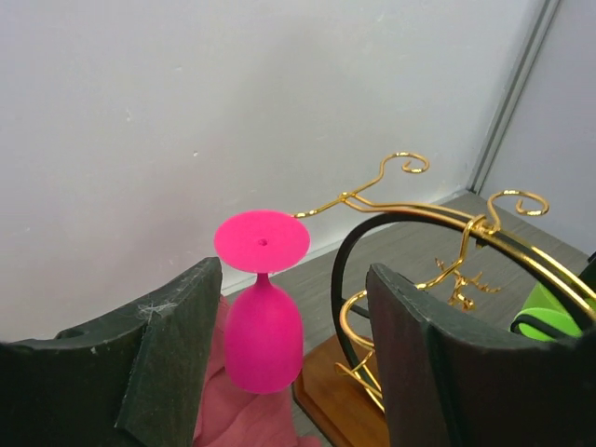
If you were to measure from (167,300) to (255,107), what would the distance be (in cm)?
40.7

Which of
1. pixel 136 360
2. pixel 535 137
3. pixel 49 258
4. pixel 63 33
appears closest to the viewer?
pixel 136 360

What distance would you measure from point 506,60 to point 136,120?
0.72 m

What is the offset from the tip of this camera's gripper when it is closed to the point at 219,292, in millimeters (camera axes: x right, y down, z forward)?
(-29, 10, -4)

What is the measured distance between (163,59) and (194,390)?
36.1 cm

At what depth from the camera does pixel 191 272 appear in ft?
0.41

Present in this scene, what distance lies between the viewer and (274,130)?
501 millimetres

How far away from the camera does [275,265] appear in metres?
0.27

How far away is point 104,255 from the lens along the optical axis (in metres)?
0.45

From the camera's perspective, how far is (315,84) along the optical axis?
49.9 cm

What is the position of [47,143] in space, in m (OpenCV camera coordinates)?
(-0.245, -0.080, 0.354)

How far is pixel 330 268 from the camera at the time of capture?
638 mm

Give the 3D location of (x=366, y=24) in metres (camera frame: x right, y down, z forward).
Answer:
(0.093, -0.274, 0.495)

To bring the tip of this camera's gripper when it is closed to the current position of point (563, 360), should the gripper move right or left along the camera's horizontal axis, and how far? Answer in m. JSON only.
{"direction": "right", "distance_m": 0.034}

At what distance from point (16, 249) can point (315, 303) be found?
1.280ft

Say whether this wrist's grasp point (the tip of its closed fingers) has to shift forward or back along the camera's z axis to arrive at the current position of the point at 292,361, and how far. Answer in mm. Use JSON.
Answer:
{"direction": "forward", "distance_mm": 209}

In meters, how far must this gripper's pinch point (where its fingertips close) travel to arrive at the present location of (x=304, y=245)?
0.14

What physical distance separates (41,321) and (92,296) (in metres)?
0.06

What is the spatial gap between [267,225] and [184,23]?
23.5cm

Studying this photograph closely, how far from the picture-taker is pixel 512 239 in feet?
0.81

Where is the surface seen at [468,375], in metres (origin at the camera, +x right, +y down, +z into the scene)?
(0.029, 0.026, 0.062)

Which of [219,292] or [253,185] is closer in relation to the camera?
[219,292]

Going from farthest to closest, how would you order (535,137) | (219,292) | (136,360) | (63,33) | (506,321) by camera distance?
(535,137), (506,321), (63,33), (219,292), (136,360)

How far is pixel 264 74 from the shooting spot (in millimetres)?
449

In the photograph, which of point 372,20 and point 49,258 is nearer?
point 49,258

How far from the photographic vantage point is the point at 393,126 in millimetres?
639
